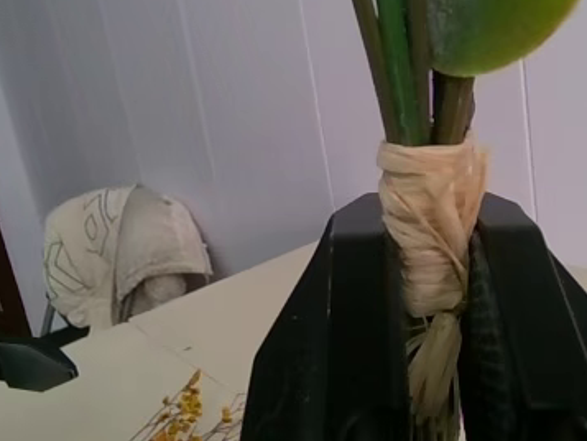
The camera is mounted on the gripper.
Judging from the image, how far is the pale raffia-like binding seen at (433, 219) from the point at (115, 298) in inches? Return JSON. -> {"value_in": 53.0}
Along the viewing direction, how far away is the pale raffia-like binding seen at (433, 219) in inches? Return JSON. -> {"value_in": 2.9}
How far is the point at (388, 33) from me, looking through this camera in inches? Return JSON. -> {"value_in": 2.8}
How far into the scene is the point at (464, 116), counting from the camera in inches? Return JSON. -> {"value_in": 2.8}
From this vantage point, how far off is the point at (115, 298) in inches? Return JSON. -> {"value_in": 53.4}
